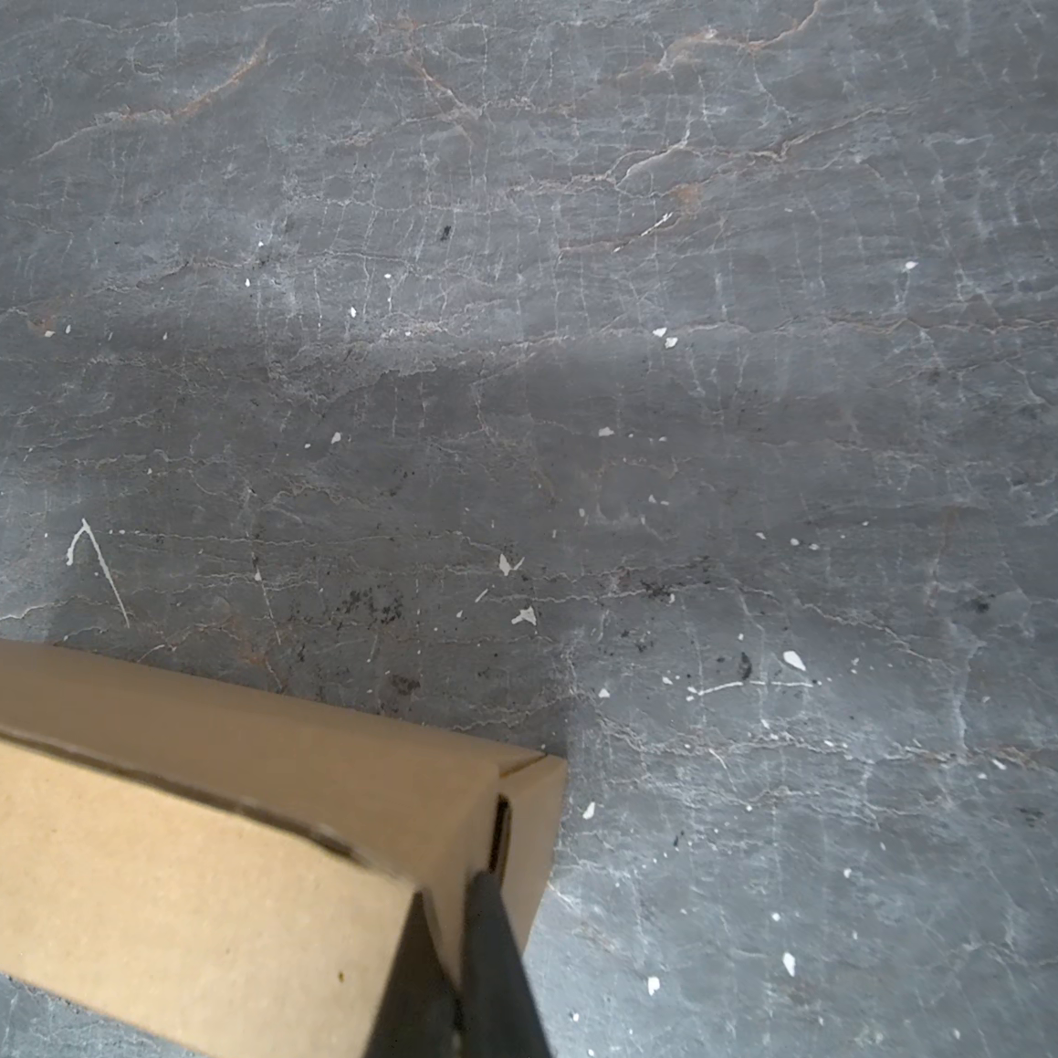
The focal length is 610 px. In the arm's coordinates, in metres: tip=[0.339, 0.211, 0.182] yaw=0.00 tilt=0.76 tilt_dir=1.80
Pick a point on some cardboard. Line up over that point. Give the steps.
Cardboard: pixel (181, 846)
Where the gripper would land: (553, 797)
Offset right in the picture ≈ -0.035 m
Offset up in the picture ≈ 0.009 m (as if seen from straight overhead; perspective puts the point's pixel below the landing spot)
Picture right, in the arm's axes = (cos(yaw), sin(yaw)) = (cos(0.00), sin(0.00)) = (1.000, 0.000)
Picture up, in the arm's axes = (-sin(yaw), cos(yaw)) = (0.000, 1.000)
Move = offset right × picture right + offset up × picture up = -0.035 × (1.000, 0.000) + 0.009 × (0.000, 1.000) = (-0.035, 0.009) m
New position = tip + move = (0.339, 0.211) + (-0.035, 0.009) = (0.304, 0.220) m
Length of the move = √((-0.035)² + 0.009²) = 0.036 m
Lined up to begin with (within 0.02 m)? 0.036 ≥ 0.02, so no
